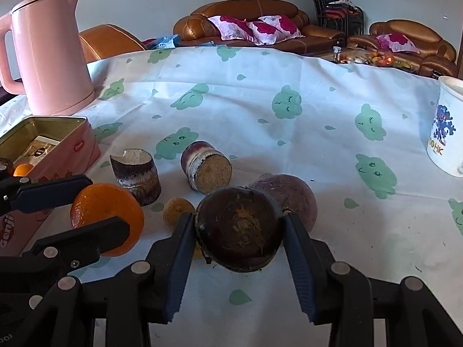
Would the dark brown round fruit seen at <238, 222> make it through a 5.3 centimeters-wide passage?
Yes.
I need the actual distance from the pink kettle seen at <56, 83> to the orange seen at <100, 201>, not the on-screen one. I need it in centimeters. Reply in plain English.
~34.7 centimeters
Along the viewing direction, how far away is the orange seen at <100, 201> (centimeters)? Reply in plain English.
About 13.1 centimeters.
Which of these two is further from the camera: the pink kettle seen at <56, 83>, the dark brown round fruit seen at <238, 222>? Reply in plain English.
That's the pink kettle.
